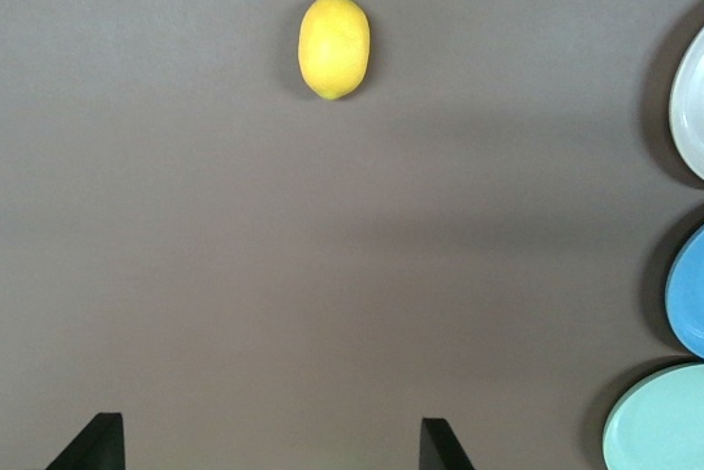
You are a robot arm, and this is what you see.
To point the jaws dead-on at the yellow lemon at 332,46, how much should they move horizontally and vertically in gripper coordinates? 3.3 centimeters right / 21.1 centimeters up
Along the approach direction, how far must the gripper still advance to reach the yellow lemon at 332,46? about 27.7 centimeters
